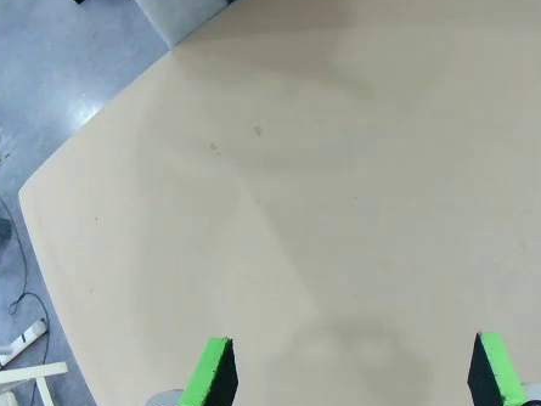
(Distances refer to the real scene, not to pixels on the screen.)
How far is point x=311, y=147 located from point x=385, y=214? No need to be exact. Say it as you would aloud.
eleven centimetres
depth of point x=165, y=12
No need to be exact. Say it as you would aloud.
fifty-one centimetres
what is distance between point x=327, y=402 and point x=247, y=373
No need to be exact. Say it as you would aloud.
nine centimetres
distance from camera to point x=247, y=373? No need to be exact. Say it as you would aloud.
forty-five centimetres
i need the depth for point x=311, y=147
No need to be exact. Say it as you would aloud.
forty-seven centimetres
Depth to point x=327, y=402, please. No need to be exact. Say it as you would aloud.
forty-one centimetres
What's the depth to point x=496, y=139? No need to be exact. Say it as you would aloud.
forty-one centimetres
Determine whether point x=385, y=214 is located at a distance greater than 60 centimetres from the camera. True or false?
false
